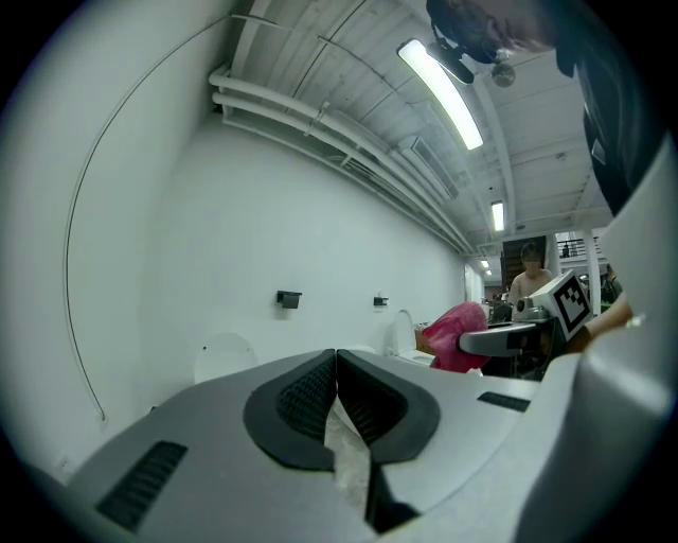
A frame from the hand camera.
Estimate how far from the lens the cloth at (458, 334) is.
The cloth at (458, 334) is at a depth of 6.8 inches.
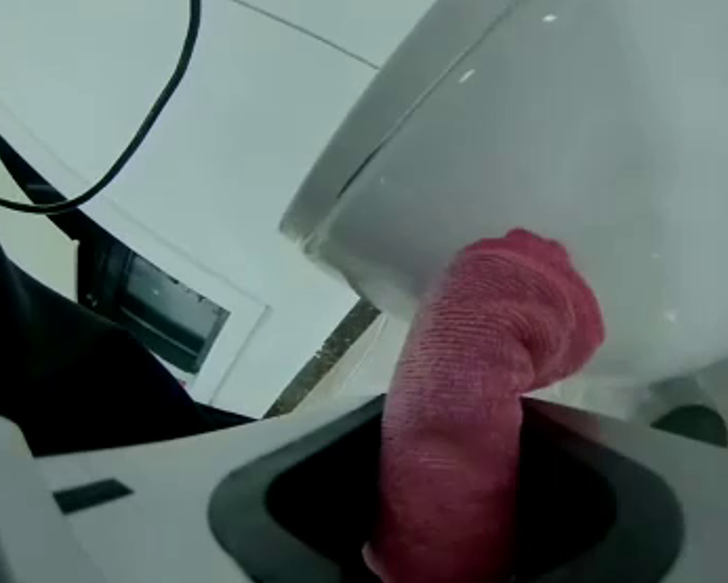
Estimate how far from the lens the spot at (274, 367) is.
The spot at (274, 367) is at a depth of 49.2 inches.
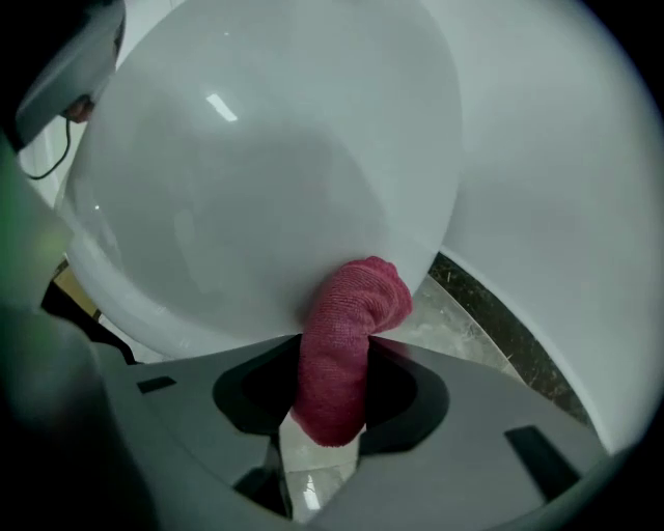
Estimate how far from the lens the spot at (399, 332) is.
The spot at (399, 332) is at a depth of 13.3 inches.
